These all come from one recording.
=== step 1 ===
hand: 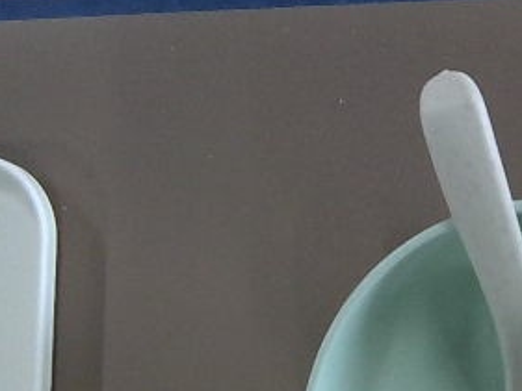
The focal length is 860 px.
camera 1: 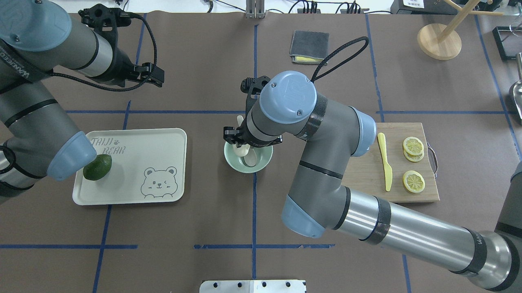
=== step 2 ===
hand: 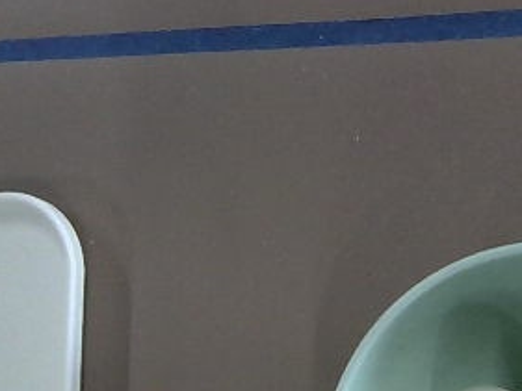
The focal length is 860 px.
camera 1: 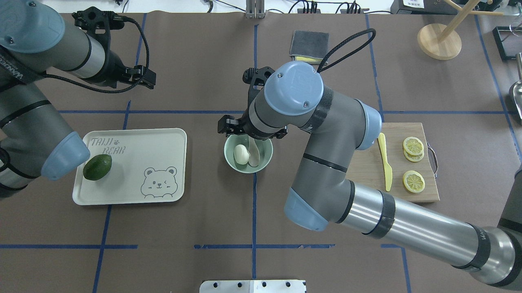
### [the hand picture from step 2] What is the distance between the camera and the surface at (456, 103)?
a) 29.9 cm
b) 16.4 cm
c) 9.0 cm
a) 29.9 cm

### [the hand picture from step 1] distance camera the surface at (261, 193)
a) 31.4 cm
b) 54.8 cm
a) 31.4 cm

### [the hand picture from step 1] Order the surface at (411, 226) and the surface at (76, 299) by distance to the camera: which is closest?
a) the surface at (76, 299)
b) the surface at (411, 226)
b) the surface at (411, 226)

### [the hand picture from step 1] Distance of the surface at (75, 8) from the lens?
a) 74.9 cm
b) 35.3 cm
b) 35.3 cm

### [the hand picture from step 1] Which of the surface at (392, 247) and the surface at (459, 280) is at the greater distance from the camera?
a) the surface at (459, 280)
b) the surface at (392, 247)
b) the surface at (392, 247)

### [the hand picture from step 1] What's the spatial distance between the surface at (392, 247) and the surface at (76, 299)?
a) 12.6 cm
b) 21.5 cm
a) 12.6 cm

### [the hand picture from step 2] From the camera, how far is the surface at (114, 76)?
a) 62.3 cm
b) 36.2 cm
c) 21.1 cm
b) 36.2 cm

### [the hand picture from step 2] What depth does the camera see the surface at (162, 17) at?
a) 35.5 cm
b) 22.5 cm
a) 35.5 cm

